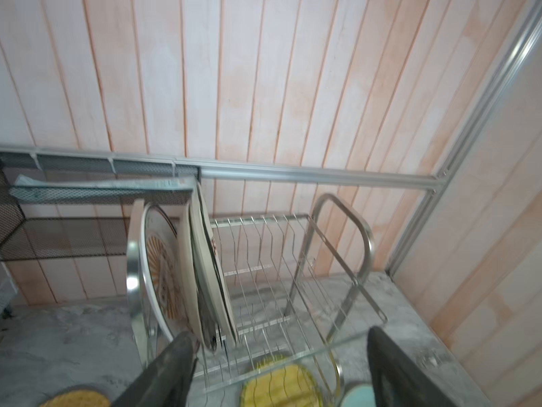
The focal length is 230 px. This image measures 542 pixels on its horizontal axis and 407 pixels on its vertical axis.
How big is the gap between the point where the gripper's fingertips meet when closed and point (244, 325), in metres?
0.591

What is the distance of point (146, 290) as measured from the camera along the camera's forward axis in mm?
221

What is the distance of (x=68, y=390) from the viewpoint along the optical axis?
457 mm

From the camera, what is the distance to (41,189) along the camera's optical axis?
35.5 centimetres

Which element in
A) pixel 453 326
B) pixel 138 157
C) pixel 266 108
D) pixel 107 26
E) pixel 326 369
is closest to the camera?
pixel 107 26

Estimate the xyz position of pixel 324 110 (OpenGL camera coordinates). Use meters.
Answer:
(0.129, 0.209, -0.552)

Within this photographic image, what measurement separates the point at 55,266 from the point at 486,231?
3.725ft

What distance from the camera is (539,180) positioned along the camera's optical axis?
526mm

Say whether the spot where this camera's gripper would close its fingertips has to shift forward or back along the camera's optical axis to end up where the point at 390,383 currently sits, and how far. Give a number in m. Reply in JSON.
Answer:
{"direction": "back", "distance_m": 0.019}

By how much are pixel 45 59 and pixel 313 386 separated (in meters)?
0.770

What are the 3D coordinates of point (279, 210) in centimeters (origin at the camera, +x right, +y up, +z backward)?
(2.7, -2.0, -66.3)

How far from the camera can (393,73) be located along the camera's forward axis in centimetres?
54.6

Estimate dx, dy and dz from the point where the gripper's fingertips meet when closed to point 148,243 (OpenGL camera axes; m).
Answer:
(-0.145, 0.009, -0.178)

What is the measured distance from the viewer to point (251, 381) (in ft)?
1.627

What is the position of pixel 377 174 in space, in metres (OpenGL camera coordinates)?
(0.307, 0.076, -0.646)

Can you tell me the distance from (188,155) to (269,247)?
34.9cm

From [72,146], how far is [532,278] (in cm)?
106.5

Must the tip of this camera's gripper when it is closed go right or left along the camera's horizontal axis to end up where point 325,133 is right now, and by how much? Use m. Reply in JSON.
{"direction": "right", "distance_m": 0.137}

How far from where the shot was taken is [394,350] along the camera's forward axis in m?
0.074

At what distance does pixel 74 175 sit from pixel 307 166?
498 millimetres

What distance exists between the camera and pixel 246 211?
0.636 meters

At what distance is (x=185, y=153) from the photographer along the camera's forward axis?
520mm

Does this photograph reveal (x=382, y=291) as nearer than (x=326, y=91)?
No

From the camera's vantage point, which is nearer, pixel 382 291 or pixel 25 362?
pixel 25 362

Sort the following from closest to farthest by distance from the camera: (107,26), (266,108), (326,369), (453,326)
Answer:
(107,26)
(266,108)
(326,369)
(453,326)

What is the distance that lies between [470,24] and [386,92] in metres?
0.228
